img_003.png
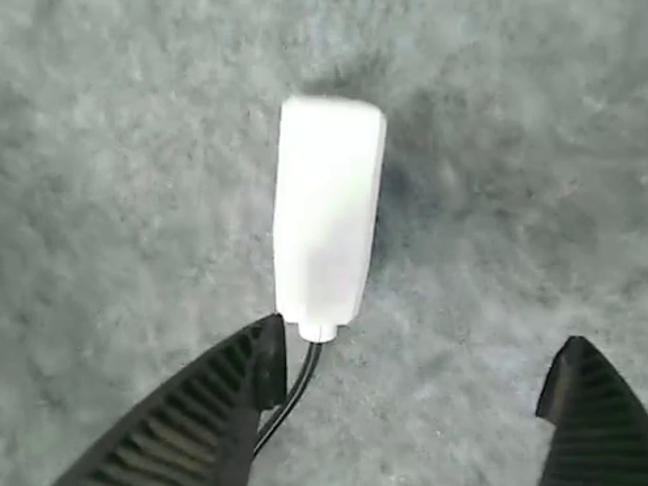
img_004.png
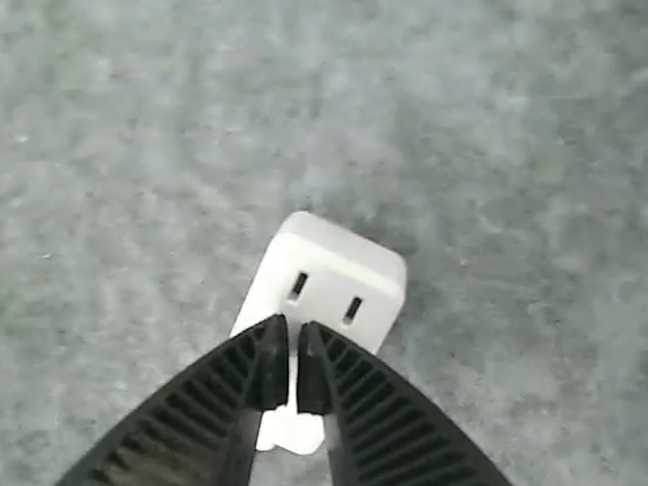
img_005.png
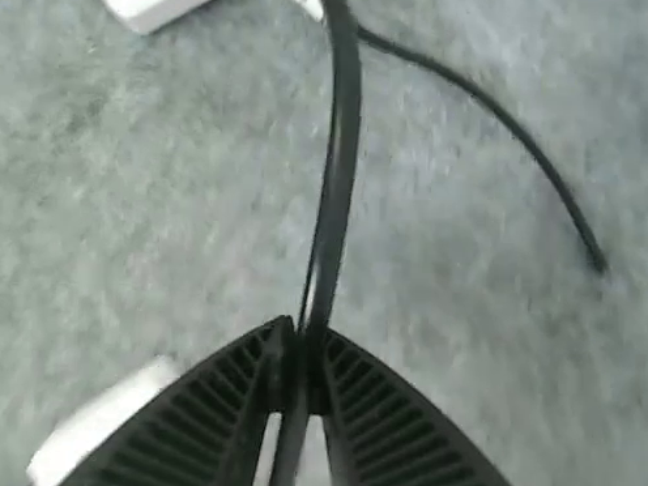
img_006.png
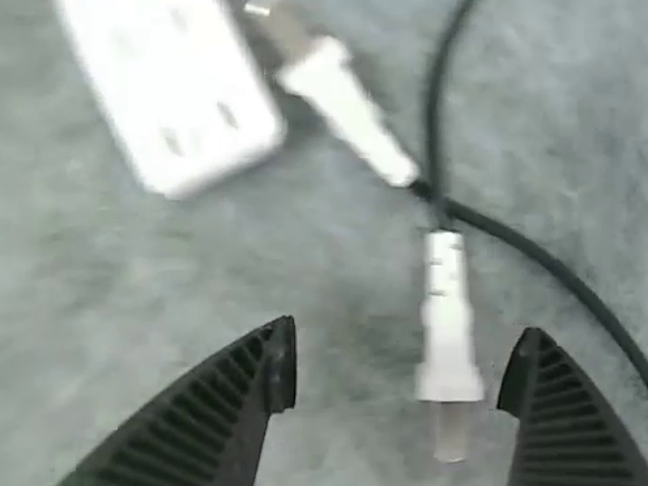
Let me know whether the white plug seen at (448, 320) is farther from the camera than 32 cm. No
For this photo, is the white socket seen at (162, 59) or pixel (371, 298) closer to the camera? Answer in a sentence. The white socket seen at (162, 59) is in front.
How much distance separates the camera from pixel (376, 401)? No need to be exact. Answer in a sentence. I'd say 15 cm.
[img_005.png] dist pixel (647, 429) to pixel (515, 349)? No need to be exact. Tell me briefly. 6 cm
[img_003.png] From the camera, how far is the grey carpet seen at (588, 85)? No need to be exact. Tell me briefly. About 14 cm from the camera.
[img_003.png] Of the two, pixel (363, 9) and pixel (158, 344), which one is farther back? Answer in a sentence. That would be pixel (158, 344).
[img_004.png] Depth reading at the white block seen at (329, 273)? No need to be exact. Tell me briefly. 12 cm, roughly.
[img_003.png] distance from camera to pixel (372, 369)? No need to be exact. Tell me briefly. Maybe 16 cm.
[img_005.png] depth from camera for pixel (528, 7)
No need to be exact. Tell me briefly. Somewhere near 18 cm.
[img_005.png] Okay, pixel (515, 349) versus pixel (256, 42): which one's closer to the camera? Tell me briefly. Closer: pixel (256, 42)
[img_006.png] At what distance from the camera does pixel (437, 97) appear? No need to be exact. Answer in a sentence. It's 15 cm away.
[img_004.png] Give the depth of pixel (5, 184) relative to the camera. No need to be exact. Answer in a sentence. Its depth is about 15 cm.
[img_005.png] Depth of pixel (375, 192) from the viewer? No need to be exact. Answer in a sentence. It's about 19 cm away.
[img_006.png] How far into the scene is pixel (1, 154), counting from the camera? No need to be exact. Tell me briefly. Roughly 14 cm.
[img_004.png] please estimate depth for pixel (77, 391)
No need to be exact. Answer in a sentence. I'd estimate 15 cm.
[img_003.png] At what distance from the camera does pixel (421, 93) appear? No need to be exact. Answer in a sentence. I'd say 14 cm.
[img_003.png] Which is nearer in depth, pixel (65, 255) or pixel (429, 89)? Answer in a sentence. Pixel (429, 89) is closer to the camera.
